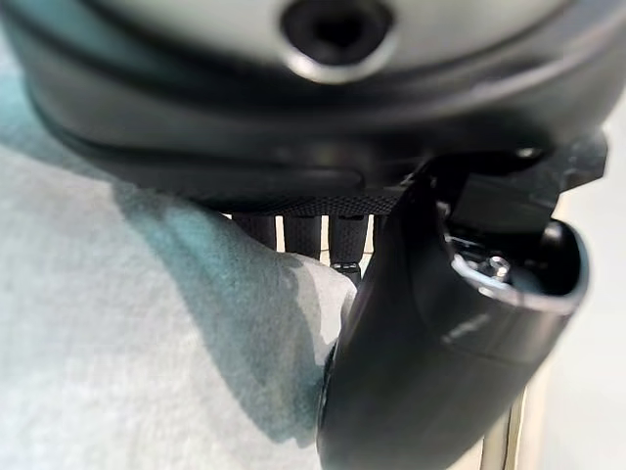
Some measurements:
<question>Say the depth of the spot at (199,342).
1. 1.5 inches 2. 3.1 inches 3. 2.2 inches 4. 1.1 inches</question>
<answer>2. 3.1 inches</answer>
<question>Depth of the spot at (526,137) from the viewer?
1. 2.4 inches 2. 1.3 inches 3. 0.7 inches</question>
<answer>1. 2.4 inches</answer>
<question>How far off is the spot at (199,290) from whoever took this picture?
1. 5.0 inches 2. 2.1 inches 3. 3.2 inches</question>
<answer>3. 3.2 inches</answer>
